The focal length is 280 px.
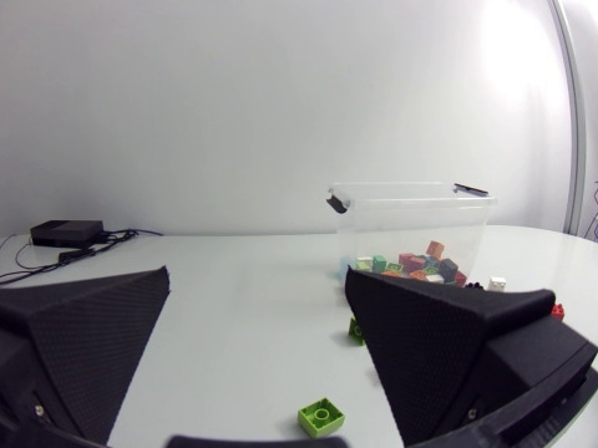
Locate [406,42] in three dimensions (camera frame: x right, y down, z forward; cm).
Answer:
(35.3, -53.6, 69.0)

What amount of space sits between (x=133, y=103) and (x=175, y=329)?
661 mm

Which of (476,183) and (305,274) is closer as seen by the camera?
(305,274)

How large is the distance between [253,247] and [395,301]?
0.657 metres

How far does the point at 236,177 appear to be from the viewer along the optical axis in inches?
29.99

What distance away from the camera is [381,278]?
83mm

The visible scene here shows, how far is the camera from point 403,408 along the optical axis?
0.062 m

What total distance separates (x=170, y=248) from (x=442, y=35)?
1.066 metres

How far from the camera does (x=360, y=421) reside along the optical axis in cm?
22.7

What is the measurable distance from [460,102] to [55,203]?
56.20 inches

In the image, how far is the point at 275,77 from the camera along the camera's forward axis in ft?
2.271

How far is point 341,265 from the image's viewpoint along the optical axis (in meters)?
0.519

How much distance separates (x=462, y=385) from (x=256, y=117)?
2.502 ft

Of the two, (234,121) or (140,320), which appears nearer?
(140,320)

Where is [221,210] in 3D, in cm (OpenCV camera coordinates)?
(-22.2, -3.6, 78.4)

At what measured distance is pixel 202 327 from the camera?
0.372 metres

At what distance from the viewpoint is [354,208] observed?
0.374 m

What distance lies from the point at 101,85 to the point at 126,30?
0.633 feet

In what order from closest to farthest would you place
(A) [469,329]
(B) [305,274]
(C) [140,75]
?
(A) [469,329]
(B) [305,274]
(C) [140,75]

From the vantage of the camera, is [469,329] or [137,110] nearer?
[469,329]

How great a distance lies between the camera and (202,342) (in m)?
0.340

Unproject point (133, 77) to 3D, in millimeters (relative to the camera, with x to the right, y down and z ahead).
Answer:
(-472, -428, 640)

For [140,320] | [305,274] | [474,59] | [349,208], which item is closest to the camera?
[140,320]
